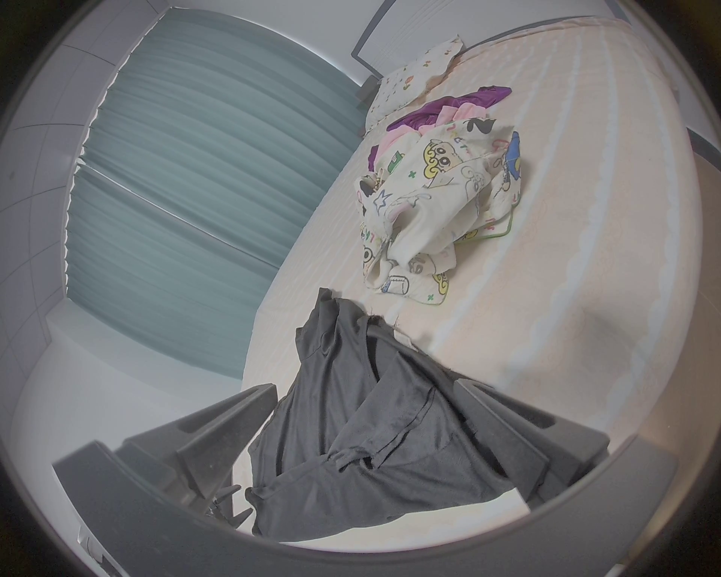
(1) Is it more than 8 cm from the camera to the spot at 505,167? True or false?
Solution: True.
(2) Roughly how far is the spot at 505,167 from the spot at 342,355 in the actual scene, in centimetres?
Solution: 31.5 cm.
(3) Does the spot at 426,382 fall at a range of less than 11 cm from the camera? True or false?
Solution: False.
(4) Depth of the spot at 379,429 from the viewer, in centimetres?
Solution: 17.3 cm.
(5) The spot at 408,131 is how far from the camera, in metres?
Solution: 0.277 m.
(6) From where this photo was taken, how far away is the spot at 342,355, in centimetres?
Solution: 29.3 cm.
